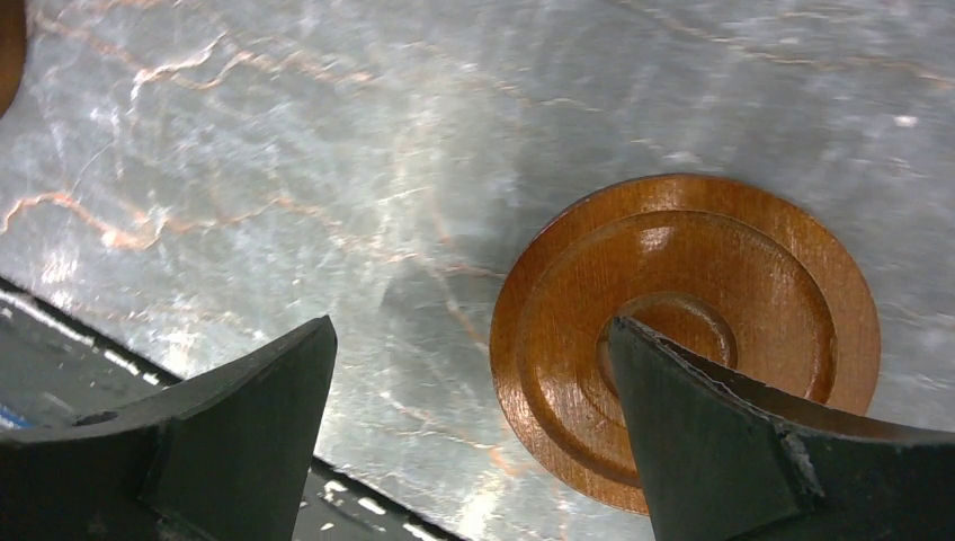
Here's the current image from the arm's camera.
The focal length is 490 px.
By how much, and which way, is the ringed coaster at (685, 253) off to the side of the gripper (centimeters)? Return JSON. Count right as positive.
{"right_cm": 6}
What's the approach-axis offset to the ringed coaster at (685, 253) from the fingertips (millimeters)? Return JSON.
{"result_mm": 12}
